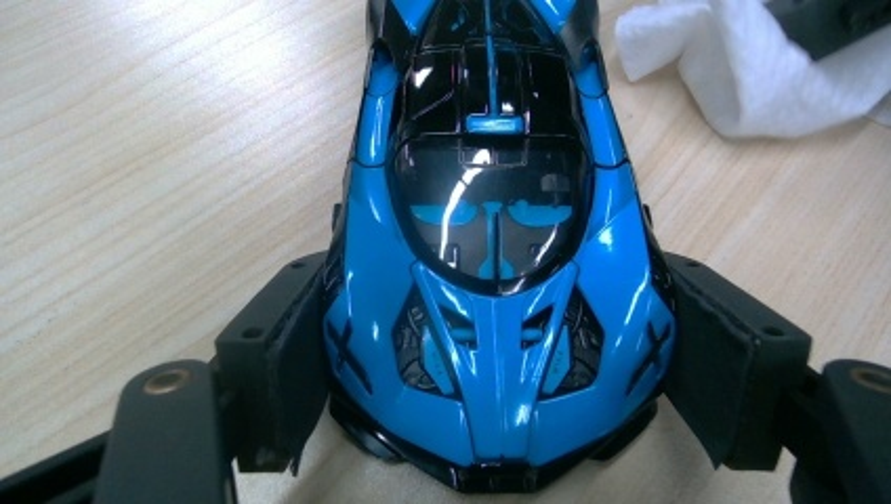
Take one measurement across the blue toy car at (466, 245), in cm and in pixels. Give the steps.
True span ≈ 5.8 cm
Edges: (333, 245), (656, 245)
Apparent span = 656 − 333 = 323 px
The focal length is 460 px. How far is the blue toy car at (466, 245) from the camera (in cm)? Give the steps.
Depth = focal length × true span / apparent span = 460 × 5.8 / 323 = 8.3 cm
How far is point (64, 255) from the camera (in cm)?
11.6
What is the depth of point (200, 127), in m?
0.140
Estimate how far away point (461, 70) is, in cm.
9.0
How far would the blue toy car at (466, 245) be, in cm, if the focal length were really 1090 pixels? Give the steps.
Depth = focal length × true span / apparent span = 1090 × 5.8 / 323 = 19.6 cm
